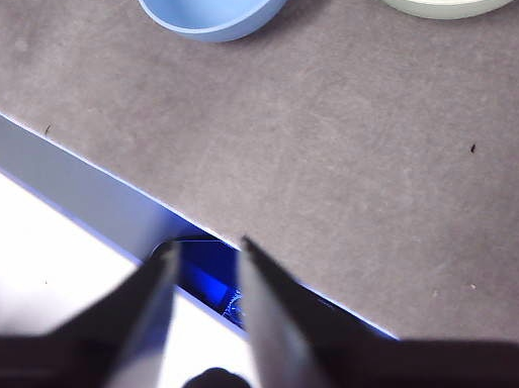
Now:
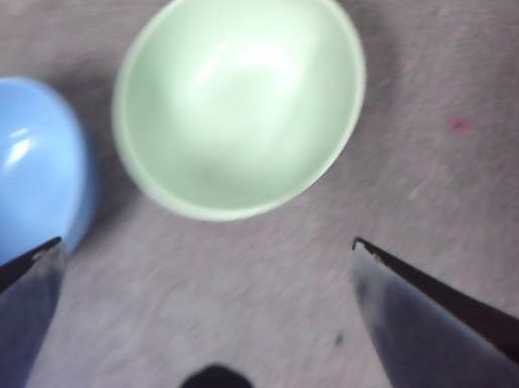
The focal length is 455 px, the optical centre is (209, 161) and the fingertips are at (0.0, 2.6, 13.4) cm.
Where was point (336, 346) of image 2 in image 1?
[470, 151]
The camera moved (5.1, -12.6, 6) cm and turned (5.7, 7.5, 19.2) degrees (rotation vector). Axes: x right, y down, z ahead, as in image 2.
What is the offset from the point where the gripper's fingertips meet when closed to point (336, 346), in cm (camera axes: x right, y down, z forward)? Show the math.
Match in image 1: (470, 151)
Lens distortion: small
With the camera's turn undone = (470, 151) rotated by (-5.7, -7.5, -19.2) degrees = (387, 125)
Disparity in y = 125 - 346 = -221 px
Pixels from centre = 125 - 161 = -36 px
Depth = (focal length * move down - pixels from centre * move ahead) / disparity = (455 * (-12.6) - (-36) * 6) / (-221) = (-5733 - (-216)) / (-221) = -5517 / (-221) = 25.0 cm
Right of the camera = (x - centre x) * depth / focal length = (336 - 209) * 25.0 / 455 = 7.0 cm
Down from the camera = (y - centre y) * depth / focal length = (346 - 161) * 25.0 / 455 = 10.2 cm
From the fingertips = (right, down, depth) - fingertips = (7.0, 10.2, 25.0) - (0.0, 2.6, 13.4) = (7.0, 7.6, 11.6) cm
Between the fingers? no
